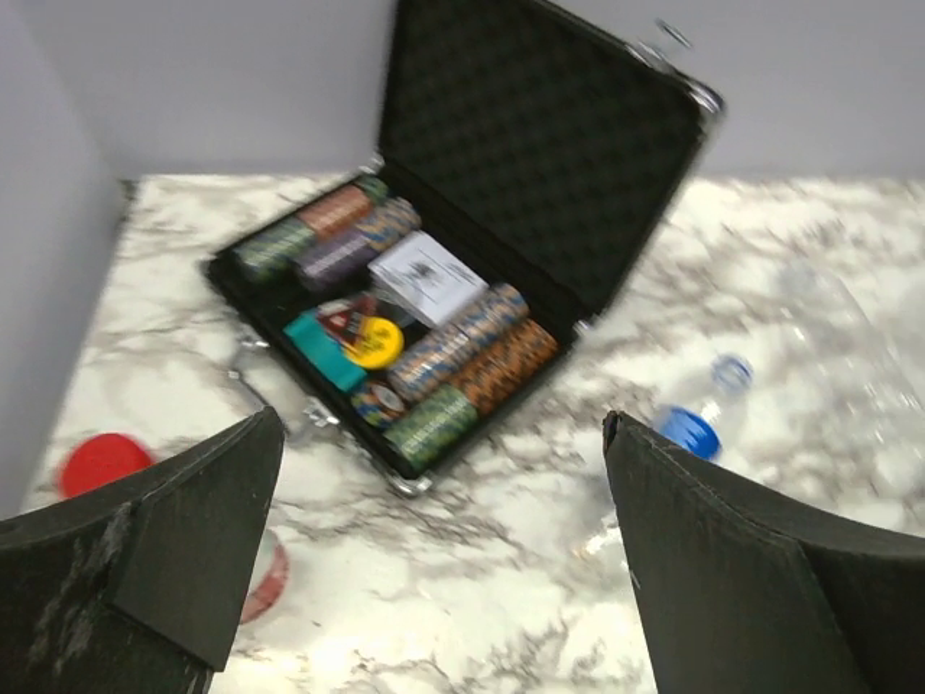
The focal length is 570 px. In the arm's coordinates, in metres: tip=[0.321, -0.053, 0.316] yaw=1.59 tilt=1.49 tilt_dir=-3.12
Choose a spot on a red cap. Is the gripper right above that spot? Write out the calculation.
Red cap: pixel (101, 463)
Going straight down, the gripper lands at: (428, 627)
Gap right in the picture ≈ -0.126 m
Gap up in the picture ≈ 0.016 m
Picture right, in the arm's axes = (cos(yaw), sin(yaw)) = (cos(1.59), sin(1.59)) = (-0.019, 1.000)
Picture up, in the arm's axes = (-sin(yaw), cos(yaw)) = (-1.000, -0.019)
Move = gap right × picture right + gap up × picture up = -0.126 × (-0.019, 1.000) + 0.016 × (-1.000, -0.019) = (-0.014, -0.126) m
New position = tip + move = (0.321, -0.053) + (-0.014, -0.126) = (0.307, -0.179) m
Distance to move = √((-0.014)² + (-0.126)²) = 0.127 m
Lined up (within 0.02 m)? 0.127 ≥ 0.02, so no
